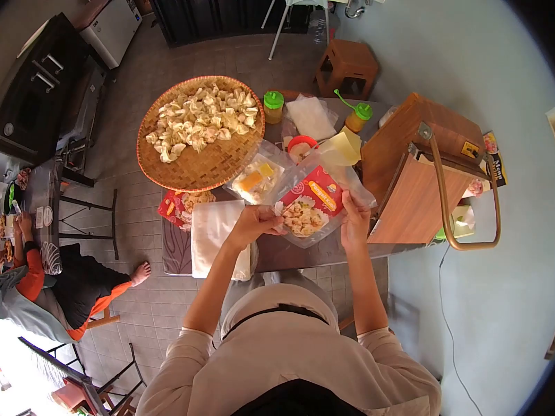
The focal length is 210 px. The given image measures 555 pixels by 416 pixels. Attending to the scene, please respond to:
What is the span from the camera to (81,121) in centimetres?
106.1

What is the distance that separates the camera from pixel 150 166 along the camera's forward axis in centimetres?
61.7

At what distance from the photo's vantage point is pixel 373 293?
0.36 metres

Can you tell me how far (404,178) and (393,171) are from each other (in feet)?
0.12

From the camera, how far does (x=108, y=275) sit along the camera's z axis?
3.254ft

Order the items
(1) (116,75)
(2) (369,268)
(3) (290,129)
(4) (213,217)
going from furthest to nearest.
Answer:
(1) (116,75)
(3) (290,129)
(4) (213,217)
(2) (369,268)

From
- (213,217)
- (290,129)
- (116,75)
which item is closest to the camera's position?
(213,217)

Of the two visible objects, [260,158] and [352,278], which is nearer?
[352,278]

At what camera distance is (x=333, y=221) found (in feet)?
1.36

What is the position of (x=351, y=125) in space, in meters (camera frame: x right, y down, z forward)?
(0.267, -0.291, 0.686)

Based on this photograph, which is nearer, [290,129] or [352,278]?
[352,278]

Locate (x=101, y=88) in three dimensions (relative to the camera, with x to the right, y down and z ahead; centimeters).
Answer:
(-164.1, -118.5, 126.6)

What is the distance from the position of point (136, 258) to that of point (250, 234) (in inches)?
52.01

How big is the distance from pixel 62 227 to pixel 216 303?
185.5cm

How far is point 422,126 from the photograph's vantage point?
1.158ft

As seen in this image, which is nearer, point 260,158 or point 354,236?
point 354,236

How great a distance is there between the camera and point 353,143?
683 mm

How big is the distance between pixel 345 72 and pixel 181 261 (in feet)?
4.46

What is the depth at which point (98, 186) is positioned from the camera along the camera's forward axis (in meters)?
1.29

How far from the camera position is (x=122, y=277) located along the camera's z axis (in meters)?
1.03

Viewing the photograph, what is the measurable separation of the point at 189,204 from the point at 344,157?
1.719 ft

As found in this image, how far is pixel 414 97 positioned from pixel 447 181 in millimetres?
289

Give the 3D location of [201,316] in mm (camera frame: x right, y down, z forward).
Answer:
(-137, 203, 341)
